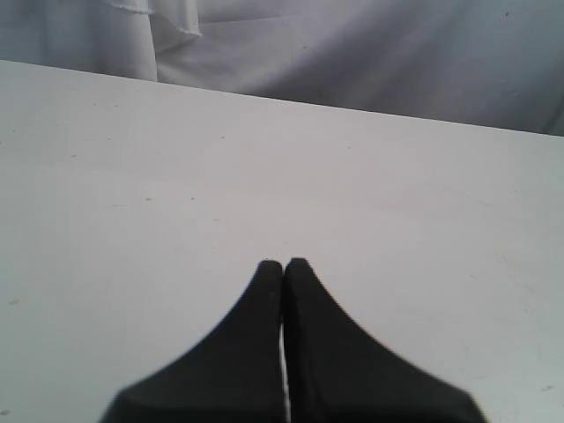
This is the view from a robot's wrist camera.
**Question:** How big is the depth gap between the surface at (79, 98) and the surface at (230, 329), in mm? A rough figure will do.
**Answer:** 508 millimetres

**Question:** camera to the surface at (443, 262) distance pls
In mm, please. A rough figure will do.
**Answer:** 400 millimetres

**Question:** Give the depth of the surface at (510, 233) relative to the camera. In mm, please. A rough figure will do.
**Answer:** 449 millimetres

